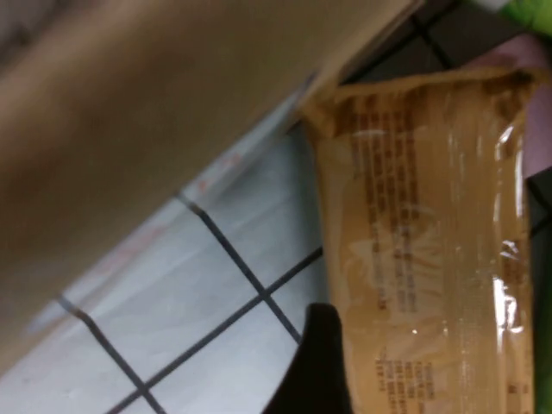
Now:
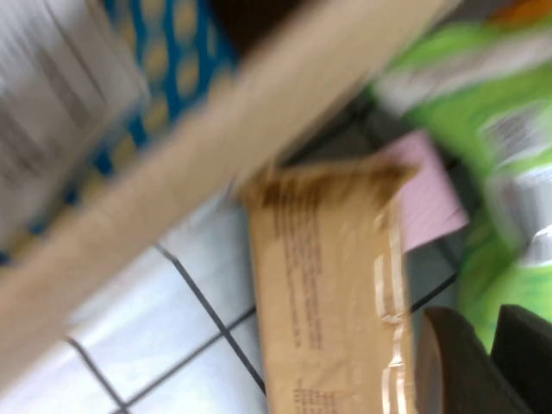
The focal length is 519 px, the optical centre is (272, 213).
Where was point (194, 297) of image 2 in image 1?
[225, 254]
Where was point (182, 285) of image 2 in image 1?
[210, 239]
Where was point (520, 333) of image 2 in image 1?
on the gripper
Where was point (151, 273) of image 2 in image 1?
[171, 226]
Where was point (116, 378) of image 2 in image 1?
[134, 354]
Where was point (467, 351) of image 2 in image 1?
on the gripper
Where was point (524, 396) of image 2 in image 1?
on the gripper
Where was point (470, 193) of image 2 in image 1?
out of view
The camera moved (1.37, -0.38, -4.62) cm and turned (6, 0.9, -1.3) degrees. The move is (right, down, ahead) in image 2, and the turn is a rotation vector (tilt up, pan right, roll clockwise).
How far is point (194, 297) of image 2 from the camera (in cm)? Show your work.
Match in image 1: (225, 254)
Lens distortion: small
Without the rotation = (225, 254) rotated by (-6, -0.9, 1.3) degrees = (214, 308)
Parallax in x = 214 - 194 = 20 px
Pixels from centre = 214 - 272 = -58 px
Depth = (focal length * move right - pixels from centre * move ahead) / parallax = (519 * 1.37 - (-58) * (-4.62)) / 20 = (711.03 - 267.96) / 20 = 443.07 / 20 = 22.2 cm
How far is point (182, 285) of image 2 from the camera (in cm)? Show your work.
Match in image 1: (210, 239)
Lens distortion: small
Without the rotation = (210, 239) rotated by (-6, -0.9, 1.3) degrees = (200, 293)
Parallax in x = 200 - 182 = 18 px
Pixels from centre = 200 - 272 = -72 px
Depth = (focal length * move right - pixels from centre * move ahead) / parallax = (519 * 1.37 - (-72) * (-4.62)) / 18 = (711.03 - 332.64) / 18 = 378.39 / 18 = 21.0 cm
